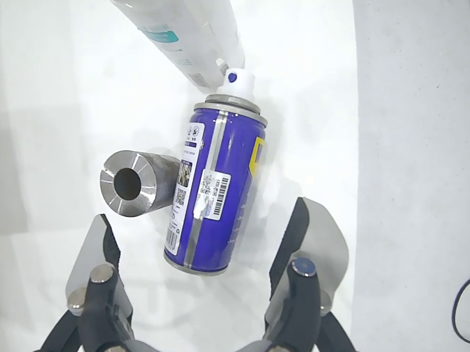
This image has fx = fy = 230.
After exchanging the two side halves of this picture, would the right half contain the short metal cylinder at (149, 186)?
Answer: Yes.
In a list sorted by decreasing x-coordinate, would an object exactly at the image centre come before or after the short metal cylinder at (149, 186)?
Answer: Before.
